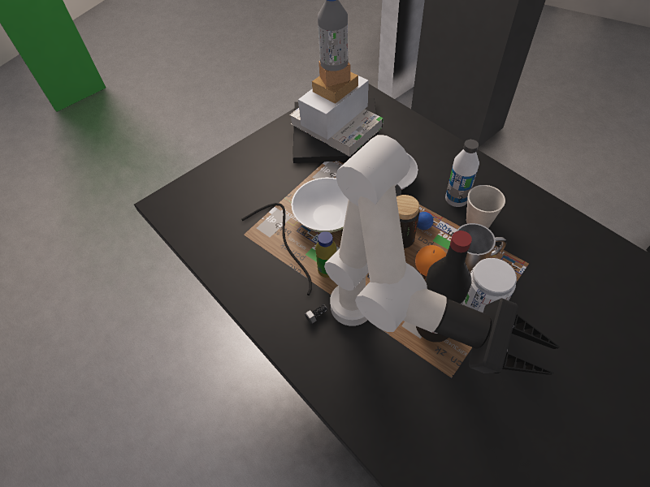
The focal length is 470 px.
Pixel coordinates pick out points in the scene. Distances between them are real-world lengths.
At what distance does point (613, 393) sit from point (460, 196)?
0.507m

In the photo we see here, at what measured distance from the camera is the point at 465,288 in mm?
798

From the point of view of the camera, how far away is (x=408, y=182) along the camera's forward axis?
117.9 cm

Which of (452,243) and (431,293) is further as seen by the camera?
(452,243)

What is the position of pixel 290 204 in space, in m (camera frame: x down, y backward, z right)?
(-0.098, -1.180, -0.086)

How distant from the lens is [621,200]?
220.1 centimetres

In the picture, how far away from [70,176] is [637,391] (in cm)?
255.6

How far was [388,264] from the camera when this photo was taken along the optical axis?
62.8 centimetres

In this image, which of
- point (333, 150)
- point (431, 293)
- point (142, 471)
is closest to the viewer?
point (431, 293)

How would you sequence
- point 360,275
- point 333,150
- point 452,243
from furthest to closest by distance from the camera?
point 333,150, point 360,275, point 452,243

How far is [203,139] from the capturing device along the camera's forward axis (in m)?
2.583

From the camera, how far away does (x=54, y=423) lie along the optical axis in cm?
172.0

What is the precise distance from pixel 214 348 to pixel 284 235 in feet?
3.039

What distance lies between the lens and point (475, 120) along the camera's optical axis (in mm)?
2328

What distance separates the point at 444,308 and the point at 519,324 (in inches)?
4.77

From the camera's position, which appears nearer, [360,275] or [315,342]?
[360,275]

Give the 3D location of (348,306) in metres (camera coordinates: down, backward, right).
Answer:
(0.126, -0.948, 0.048)

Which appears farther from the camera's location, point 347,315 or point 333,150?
point 333,150

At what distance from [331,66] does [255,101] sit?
172.8cm

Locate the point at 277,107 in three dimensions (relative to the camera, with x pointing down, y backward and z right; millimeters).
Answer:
(-781, -2711, -273)

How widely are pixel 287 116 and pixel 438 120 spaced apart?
138.5cm

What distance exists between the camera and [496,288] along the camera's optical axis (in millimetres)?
849

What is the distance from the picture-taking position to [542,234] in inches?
42.92
